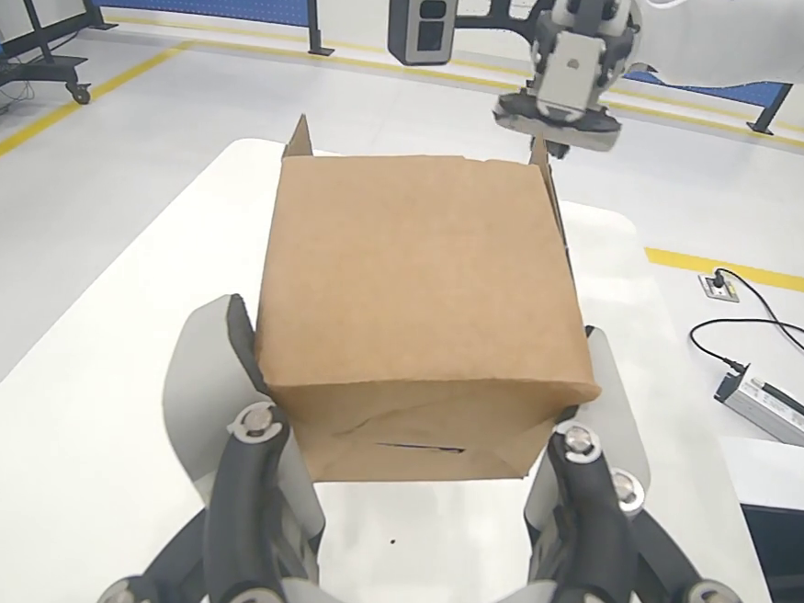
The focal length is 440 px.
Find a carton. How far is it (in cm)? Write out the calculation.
Pixel: (419, 278)
Edges: (258, 318), (582, 318)
Size in the image = 582 - 258 = 324 px
True size ≈ 7.8 cm
Distance = focal length * true size / size in the image = 440 * 7.8 / 324 = 10.6 cm
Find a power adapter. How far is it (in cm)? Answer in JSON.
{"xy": [773, 407], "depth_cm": 110.7}
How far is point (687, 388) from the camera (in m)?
0.43
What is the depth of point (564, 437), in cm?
9.2
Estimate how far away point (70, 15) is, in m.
2.59
